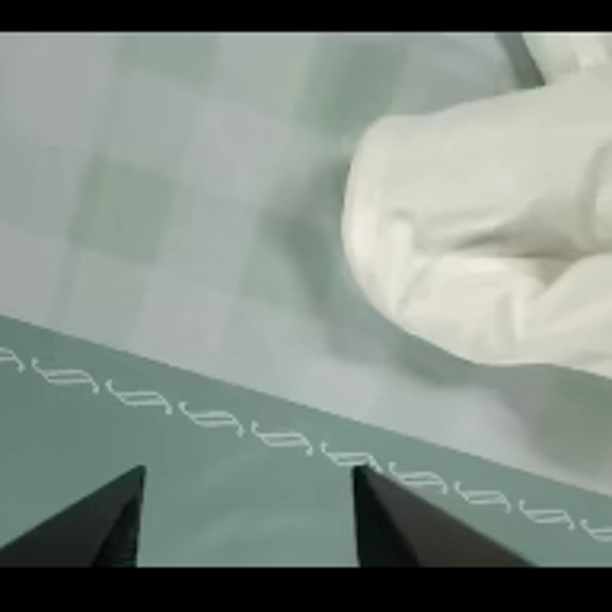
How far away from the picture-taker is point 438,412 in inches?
14.66

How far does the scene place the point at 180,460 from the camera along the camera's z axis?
354 mm

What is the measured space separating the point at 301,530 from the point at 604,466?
0.162 m

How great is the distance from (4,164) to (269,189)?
4.68 inches

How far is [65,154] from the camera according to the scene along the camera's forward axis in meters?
0.321

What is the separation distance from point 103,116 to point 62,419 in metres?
0.143

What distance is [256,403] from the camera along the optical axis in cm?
35.6

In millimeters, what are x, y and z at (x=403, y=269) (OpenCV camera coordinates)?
(46, -17, 356)

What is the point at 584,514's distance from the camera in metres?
0.395

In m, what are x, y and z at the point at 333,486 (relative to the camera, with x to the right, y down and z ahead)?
(0.014, 0.091, 0.368)

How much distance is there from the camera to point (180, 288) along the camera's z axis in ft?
1.116

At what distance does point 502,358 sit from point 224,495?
154 mm

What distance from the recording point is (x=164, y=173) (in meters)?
0.330

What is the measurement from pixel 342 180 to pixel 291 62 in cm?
5.7

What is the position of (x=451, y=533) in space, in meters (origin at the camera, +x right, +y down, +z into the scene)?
(0.029, 0.046, 0.148)

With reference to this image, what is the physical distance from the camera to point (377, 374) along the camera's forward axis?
36.4 centimetres

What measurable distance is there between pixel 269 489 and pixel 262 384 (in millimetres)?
55

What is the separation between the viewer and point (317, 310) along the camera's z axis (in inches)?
13.89
